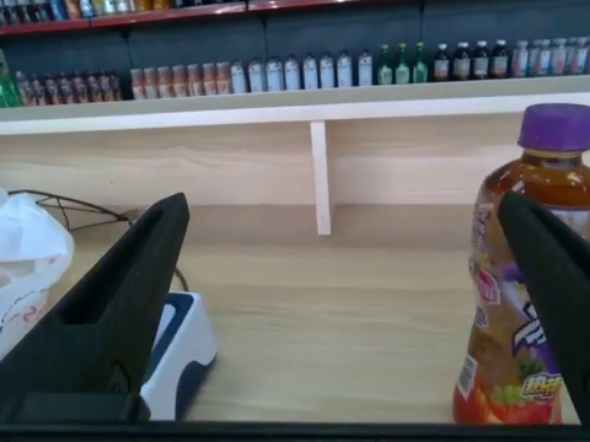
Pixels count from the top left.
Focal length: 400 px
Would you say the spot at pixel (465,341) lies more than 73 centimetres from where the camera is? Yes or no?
No.
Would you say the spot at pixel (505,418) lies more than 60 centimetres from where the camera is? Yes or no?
No.
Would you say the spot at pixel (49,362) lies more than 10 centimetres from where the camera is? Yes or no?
No.
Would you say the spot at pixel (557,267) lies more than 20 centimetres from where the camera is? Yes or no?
No.
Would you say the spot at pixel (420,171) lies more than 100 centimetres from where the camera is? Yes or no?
No.
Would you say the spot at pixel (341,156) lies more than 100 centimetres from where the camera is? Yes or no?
No.
